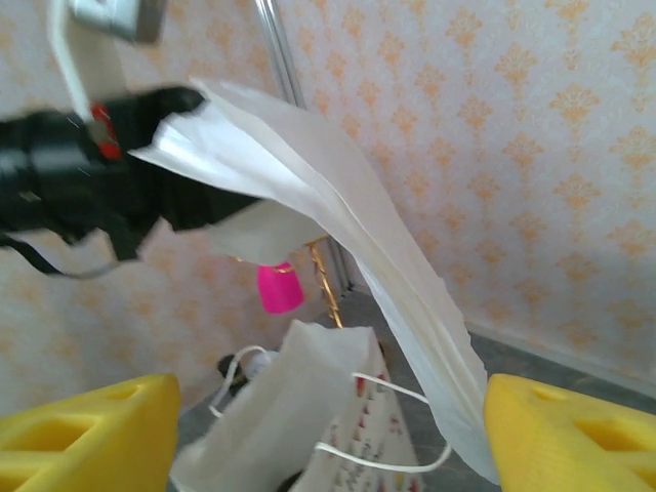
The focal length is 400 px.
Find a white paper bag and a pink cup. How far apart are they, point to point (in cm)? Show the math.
White paper bag: at (305, 399), depth ≈ 47.6 cm
Pink cup: at (281, 291), depth ≈ 73.4 cm
Difference in the image plane ≈ 11.5 cm
Depth difference = 73.4 - 47.6 = 25.8 cm
Distance = √(difference in the image plane² + depth difference²) = √(11.5² + 25.8²) = 28.2 cm
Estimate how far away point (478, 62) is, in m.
0.576
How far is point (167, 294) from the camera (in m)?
0.807
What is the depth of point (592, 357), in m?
0.654
